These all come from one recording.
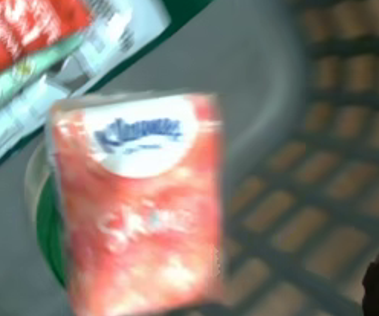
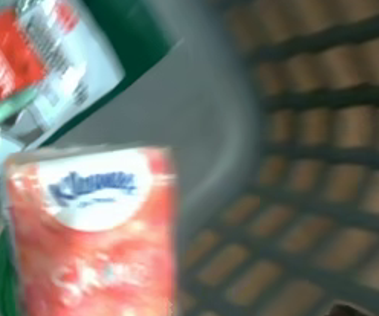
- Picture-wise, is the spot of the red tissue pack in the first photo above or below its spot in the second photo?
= above
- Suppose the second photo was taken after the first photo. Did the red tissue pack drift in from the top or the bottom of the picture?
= the top
